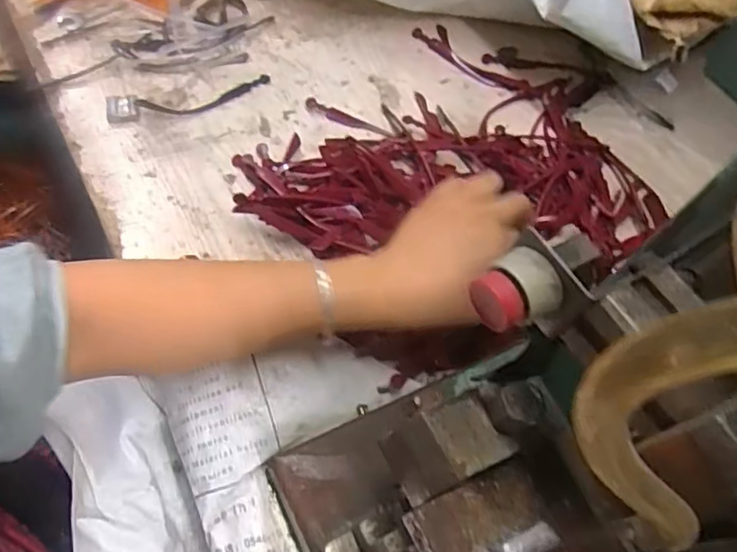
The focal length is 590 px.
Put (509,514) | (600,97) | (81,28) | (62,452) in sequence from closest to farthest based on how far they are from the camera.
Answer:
(509,514) → (62,452) → (81,28) → (600,97)

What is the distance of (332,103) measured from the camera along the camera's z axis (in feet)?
1.977

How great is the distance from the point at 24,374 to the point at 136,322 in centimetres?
7.4

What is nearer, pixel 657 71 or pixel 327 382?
pixel 327 382

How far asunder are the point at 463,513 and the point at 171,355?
210mm

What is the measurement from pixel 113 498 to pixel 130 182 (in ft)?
0.883

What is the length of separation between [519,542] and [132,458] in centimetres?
33.6

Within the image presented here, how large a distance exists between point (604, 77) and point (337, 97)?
0.296 meters

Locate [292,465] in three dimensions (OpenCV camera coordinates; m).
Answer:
(-0.052, 0.123, 0.387)

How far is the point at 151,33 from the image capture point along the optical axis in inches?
23.61

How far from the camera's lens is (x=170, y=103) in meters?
0.566

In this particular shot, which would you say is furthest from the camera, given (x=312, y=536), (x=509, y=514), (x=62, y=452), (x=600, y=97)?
(x=600, y=97)

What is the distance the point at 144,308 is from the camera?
1.165ft

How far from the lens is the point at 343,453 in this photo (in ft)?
1.307

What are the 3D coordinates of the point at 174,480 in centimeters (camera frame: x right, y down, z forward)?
(-16.8, 17.5, 49.4)

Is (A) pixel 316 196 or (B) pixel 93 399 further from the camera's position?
(A) pixel 316 196

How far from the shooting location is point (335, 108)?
60.0cm

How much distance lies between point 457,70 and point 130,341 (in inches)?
18.68

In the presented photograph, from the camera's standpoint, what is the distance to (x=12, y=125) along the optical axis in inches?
37.96

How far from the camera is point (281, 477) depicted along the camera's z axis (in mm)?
384

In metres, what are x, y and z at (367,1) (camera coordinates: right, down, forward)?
(-0.005, -0.309, 0.669)

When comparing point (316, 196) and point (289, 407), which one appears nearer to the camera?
point (289, 407)

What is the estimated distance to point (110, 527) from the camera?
0.414 metres
